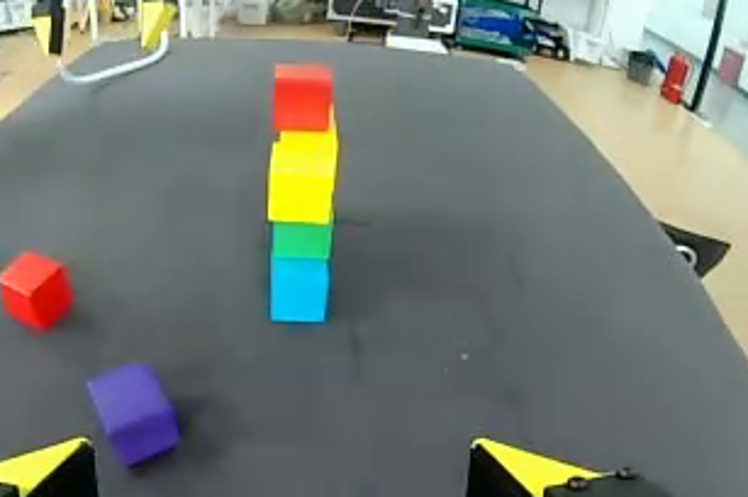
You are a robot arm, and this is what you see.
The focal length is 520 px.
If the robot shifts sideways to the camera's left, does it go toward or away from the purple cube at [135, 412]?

Toward.

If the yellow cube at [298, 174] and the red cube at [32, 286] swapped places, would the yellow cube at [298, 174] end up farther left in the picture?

Yes.

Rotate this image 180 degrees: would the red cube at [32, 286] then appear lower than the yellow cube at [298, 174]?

No.

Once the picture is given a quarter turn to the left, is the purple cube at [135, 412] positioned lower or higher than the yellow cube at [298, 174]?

Lower.

